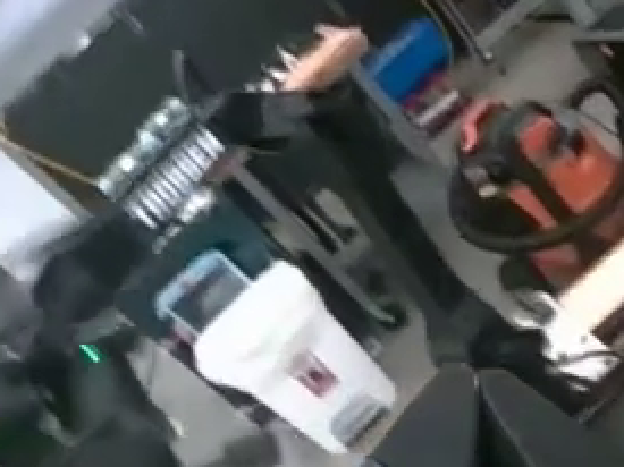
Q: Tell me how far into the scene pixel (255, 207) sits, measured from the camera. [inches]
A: about 112.1 inches
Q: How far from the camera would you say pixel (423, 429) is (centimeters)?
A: about 7.9 centimeters
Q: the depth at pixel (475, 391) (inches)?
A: about 3.6 inches
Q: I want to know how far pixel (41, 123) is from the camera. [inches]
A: about 176.1 inches
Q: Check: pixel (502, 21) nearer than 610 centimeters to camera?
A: yes
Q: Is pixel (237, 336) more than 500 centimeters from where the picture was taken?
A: no
